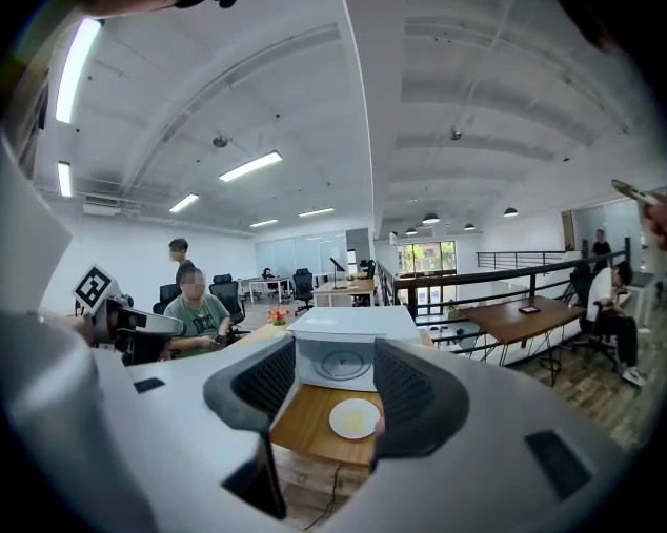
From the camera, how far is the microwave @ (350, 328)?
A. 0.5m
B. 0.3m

A.

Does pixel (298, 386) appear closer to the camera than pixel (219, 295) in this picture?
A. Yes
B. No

A.

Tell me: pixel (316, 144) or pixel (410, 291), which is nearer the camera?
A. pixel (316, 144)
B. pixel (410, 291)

B.

